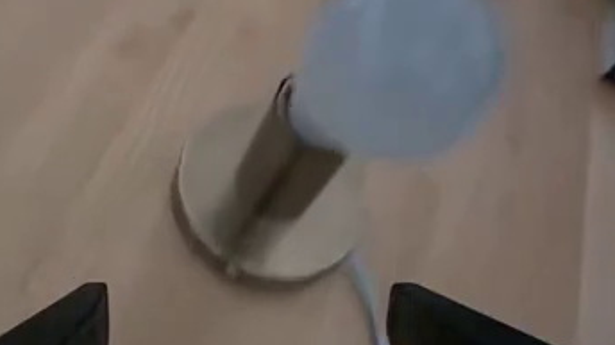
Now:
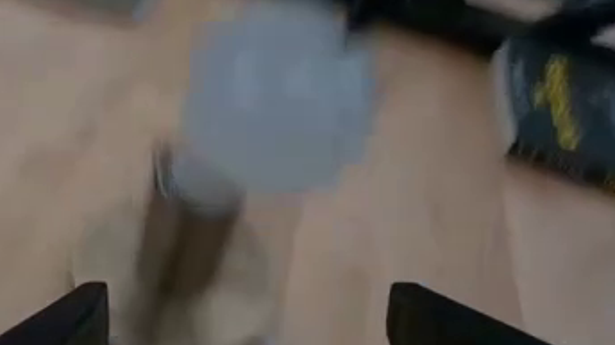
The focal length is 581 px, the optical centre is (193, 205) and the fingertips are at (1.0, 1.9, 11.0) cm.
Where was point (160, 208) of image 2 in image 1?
[275, 125]
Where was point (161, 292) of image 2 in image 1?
[257, 209]
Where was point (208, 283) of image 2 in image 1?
[305, 209]
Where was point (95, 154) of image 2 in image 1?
[191, 39]
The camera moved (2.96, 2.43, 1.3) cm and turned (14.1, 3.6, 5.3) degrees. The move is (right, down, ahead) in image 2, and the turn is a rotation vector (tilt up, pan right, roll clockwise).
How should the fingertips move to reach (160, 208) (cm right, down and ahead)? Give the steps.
Match in image 1: (275, 125)
Lens distortion: small
Without the rotation = (275, 125) rotated by (-14.1, -3.6, -5.3) degrees = (237, 263)
Shift in x = 237 − 160 = 77 px
Pixels from centre = 237 − 193 = 44 px
Depth = (focal length × move right − pixels from centre × move ahead) / shift = (581 × 2.96 − 44 × 1.3) / 77 = (1719.76 − 57.2) / 77 = 1662.56 / 77 = 21.6 cm
Right of the camera = (x − centre x) × depth / focal length = (160 − 193) × 21.6 / 581 = -1.2 cm
Down from the camera = (y − centre y) × depth / focal length = (208 − 205) × 21.6 / 581 = 0.1 cm
Offset = (right, down, depth) − fingertips = (-1.2, 0.1, 21.6) − (1.0, 1.9, 11.0) = (-2.2, -1.8, 10.6) cm
Between the fingers? no
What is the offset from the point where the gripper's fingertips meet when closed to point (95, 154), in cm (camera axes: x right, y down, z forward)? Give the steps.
Match in image 1: (191, 39)
Lens distortion: small
Without the rotation = (191, 39) rotated by (-14.1, -3.6, -5.3) degrees = (147, 188)
Shift in x = 147 − 95 = 52 px
Pixels from centre = 147 − 193 = -46 px
Depth = (focal length × move right − pixels from centre × move ahead) / shift = (581 × 2.96 − (-46) × 1.3) / 52 = (1719.76 − (-59.8)) / 52 = 1779.56 / 52 = 34.2 cm
Right of the camera = (x − centre x) × depth / focal length = (95 − 193) × 34.2 / 581 = -5.8 cm
Down from the camera = (y − centre y) × depth / focal length = (154 − 205) × 34.2 / 581 = -3.0 cm
Offset = (right, down, depth) − fingertips = (-5.8, -3.0, 34.2) − (1.0, 1.9, 11.0) = (-6.8, -4.9, 23.2) cm
Between the fingers? no
